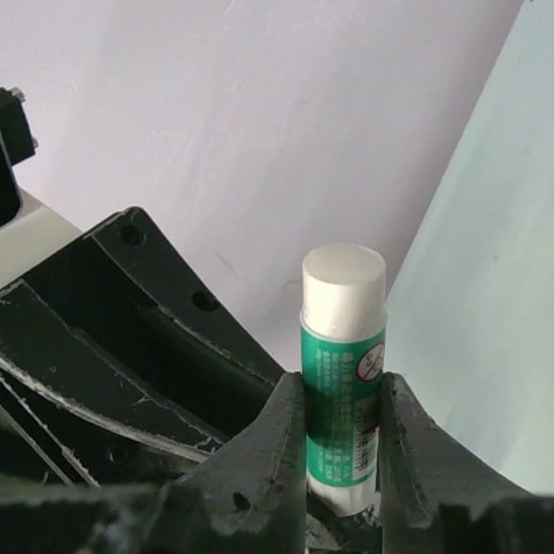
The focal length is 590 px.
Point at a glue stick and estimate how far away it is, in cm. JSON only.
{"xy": [345, 270], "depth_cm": 11.6}
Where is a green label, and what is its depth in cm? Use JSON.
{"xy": [340, 364], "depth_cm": 12.3}
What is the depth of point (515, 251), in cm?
62.7
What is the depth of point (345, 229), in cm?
80.6
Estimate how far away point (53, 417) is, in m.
0.170
